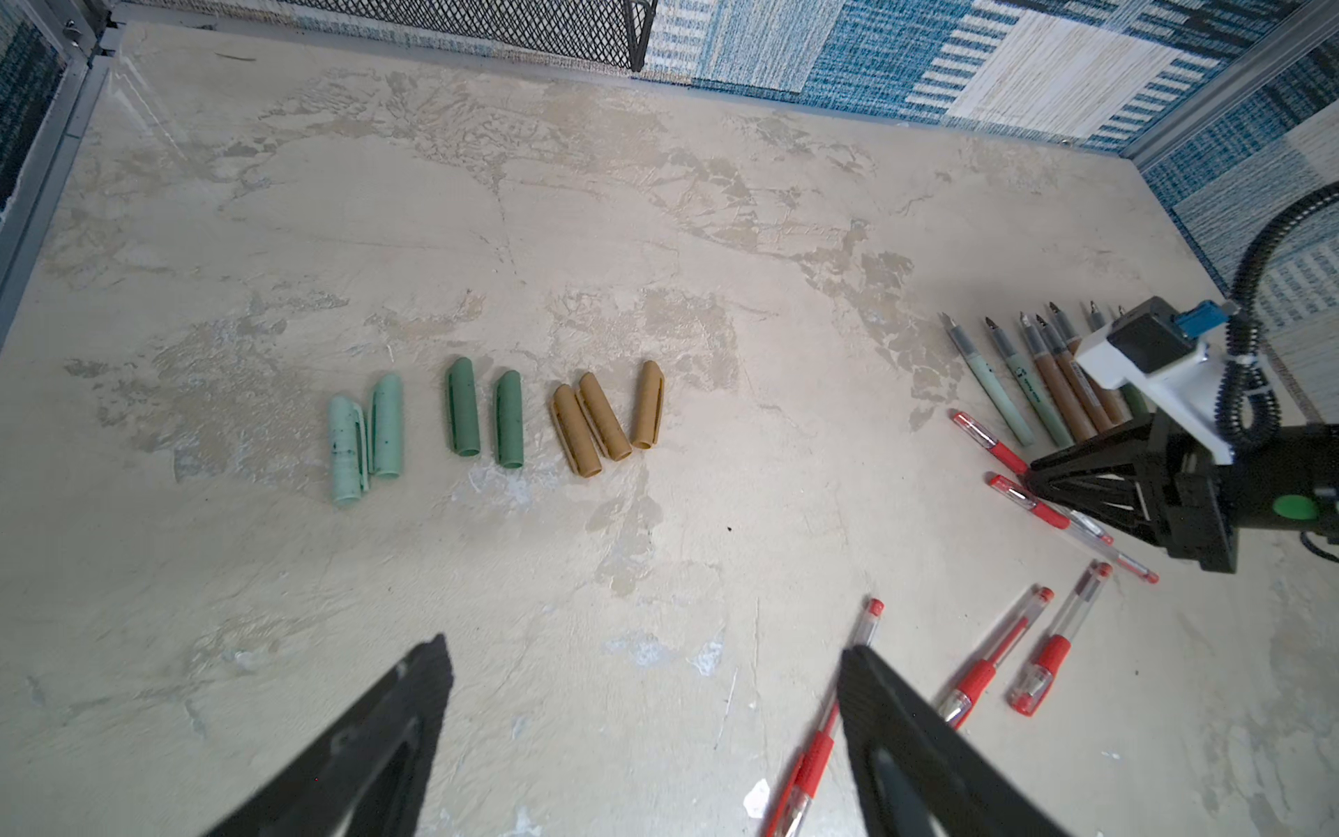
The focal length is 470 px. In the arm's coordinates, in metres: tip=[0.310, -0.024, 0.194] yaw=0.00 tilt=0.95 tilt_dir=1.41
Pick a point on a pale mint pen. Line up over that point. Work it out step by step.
Pale mint pen: pixel (973, 358)
Where the gripper would land: (562, 665)
Gap right in the image ≈ 0.342 m
Gap up in the image ≈ 0.219 m
Image right, in the arm's axes = (cos(yaw), sin(yaw)) = (cos(0.00), sin(0.00)) = (1.000, 0.000)
Image up, in the arm's axes = (-sin(yaw), cos(yaw)) = (0.000, 1.000)
Move = gap right × image right + gap up × image up = 0.342 × (1.000, 0.000) + 0.219 × (0.000, 1.000) = (0.342, 0.219) m
Goal = tip + move = (0.310, -0.024) + (0.342, 0.219) = (0.652, 0.195) m
Distance to move = √(0.342² + 0.219²) = 0.406 m
Already lined up (within 0.02 m)? 0.406 ≥ 0.02, so no
